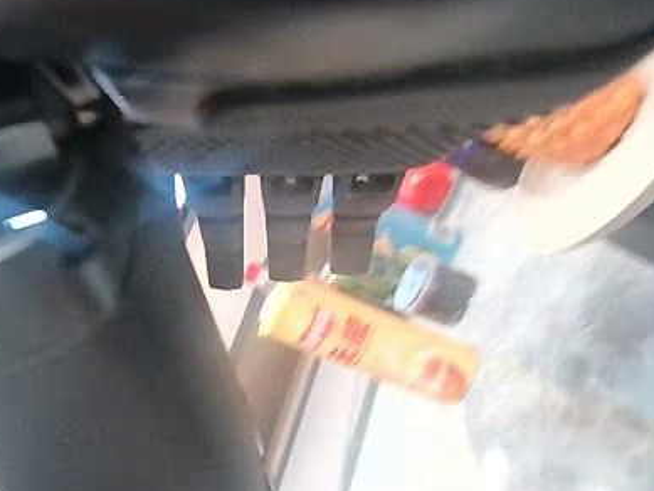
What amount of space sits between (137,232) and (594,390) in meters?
0.371

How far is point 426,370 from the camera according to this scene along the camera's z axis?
0.488 m

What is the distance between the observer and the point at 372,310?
1.641 feet

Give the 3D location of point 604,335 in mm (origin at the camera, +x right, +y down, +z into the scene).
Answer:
(185, 63, 372)

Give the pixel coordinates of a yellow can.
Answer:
(370, 338)

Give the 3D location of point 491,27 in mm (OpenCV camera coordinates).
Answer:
(14, -19, 51)

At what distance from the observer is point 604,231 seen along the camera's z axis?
39.0 centimetres

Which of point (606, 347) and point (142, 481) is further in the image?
point (606, 347)

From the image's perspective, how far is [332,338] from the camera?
0.478 metres

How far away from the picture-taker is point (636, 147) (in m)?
0.392

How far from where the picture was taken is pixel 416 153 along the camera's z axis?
7.3cm

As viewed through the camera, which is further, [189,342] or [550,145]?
[550,145]

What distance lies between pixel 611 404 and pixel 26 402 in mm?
366

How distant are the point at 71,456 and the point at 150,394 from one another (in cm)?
1.3

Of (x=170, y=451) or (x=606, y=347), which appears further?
(x=606, y=347)

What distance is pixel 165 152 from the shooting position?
66 millimetres

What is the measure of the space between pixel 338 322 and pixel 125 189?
0.433 metres

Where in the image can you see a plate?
(639, 147)

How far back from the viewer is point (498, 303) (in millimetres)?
500
